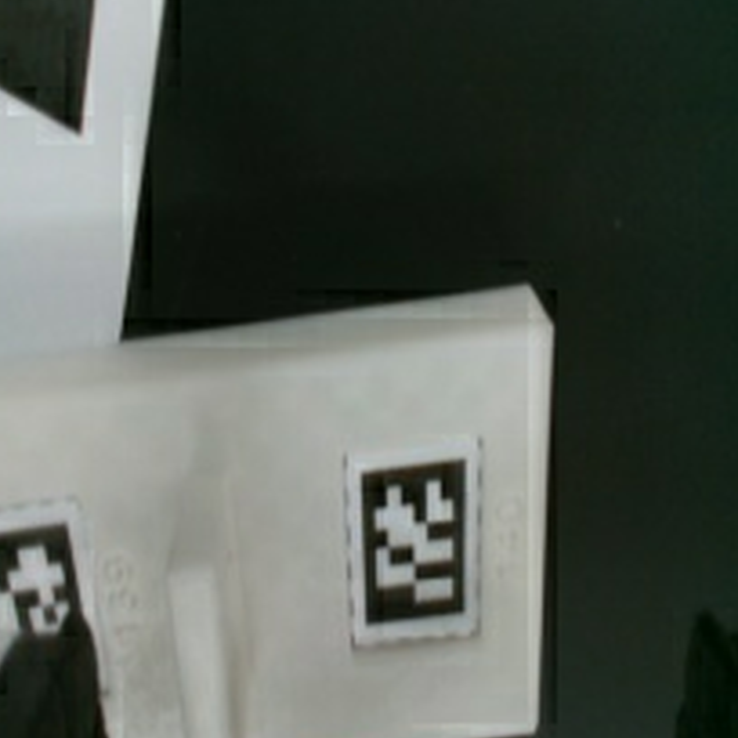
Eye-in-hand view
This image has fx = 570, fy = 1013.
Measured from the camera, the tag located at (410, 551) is 0.11 m away.
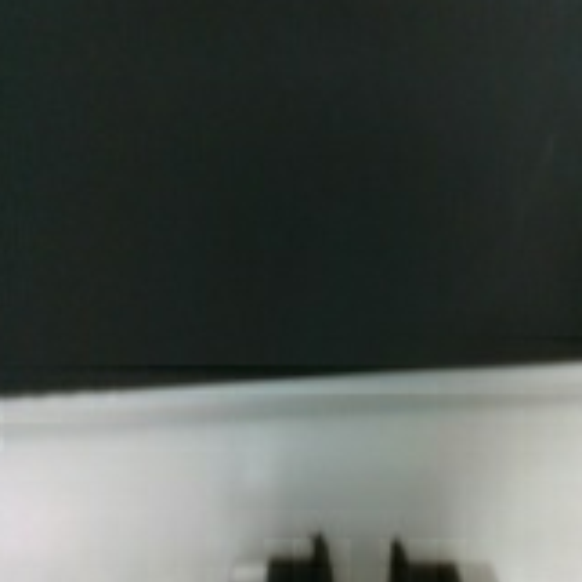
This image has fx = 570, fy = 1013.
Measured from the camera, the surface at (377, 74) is 0.13 m away.
